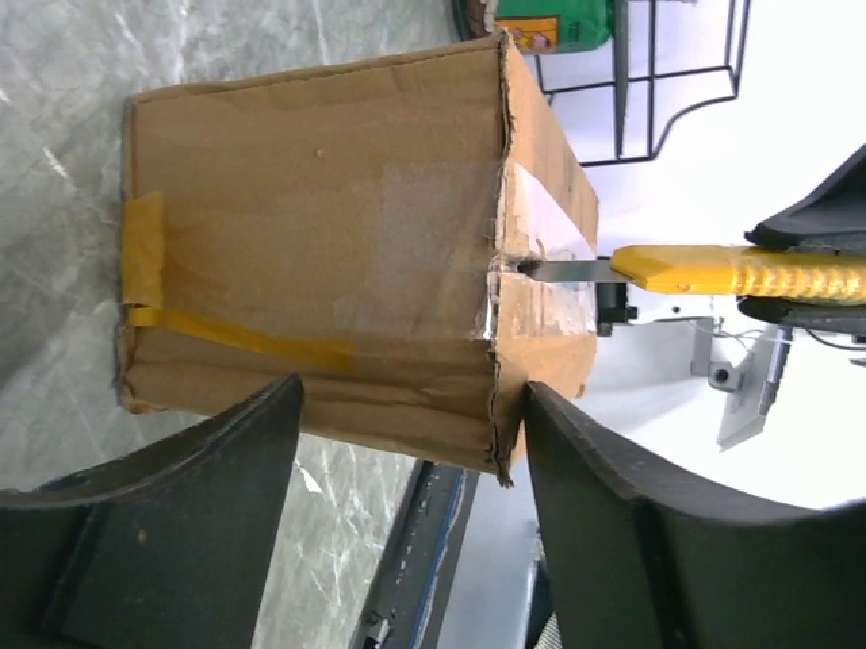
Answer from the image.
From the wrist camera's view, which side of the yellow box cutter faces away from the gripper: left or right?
right

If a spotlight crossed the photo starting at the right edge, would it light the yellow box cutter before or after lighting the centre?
before

